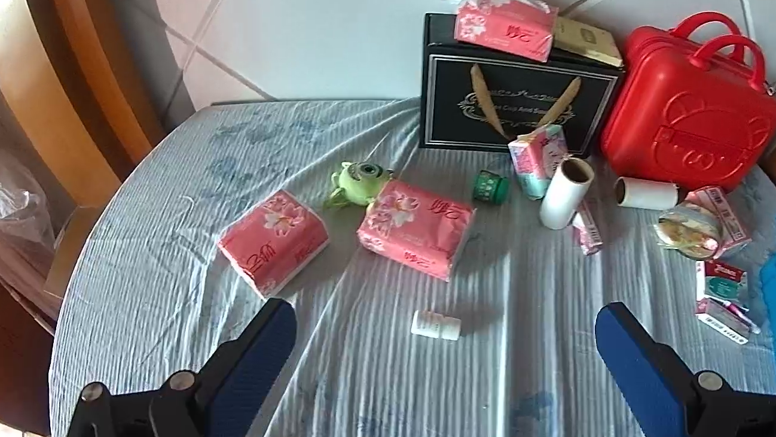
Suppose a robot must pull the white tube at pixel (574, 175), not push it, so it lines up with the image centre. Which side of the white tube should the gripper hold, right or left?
left
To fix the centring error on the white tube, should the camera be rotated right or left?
right
